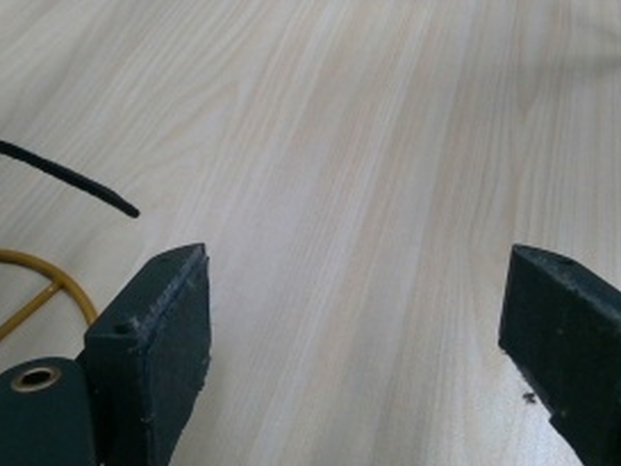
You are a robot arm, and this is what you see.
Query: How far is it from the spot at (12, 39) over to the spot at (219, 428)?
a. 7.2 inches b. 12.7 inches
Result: b
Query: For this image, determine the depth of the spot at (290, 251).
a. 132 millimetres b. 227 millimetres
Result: b
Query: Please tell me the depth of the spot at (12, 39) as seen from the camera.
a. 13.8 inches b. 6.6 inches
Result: a
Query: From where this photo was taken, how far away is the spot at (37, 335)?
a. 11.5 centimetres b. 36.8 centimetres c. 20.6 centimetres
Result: c
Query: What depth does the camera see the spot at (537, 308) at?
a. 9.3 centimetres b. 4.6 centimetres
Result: a
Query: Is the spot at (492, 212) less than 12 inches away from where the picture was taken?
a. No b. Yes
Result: b
